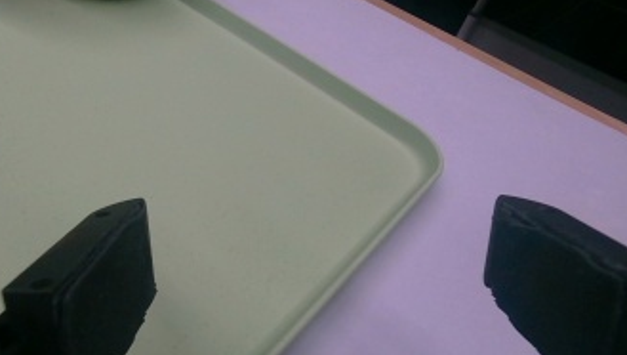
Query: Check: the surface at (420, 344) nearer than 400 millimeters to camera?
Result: yes
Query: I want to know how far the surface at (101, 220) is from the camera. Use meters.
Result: 0.082 meters from the camera.
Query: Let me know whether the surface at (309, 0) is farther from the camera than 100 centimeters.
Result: no
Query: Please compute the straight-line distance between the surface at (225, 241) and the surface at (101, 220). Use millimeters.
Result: That's roughly 94 millimeters.
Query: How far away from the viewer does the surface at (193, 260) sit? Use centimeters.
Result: 16.3 centimeters.
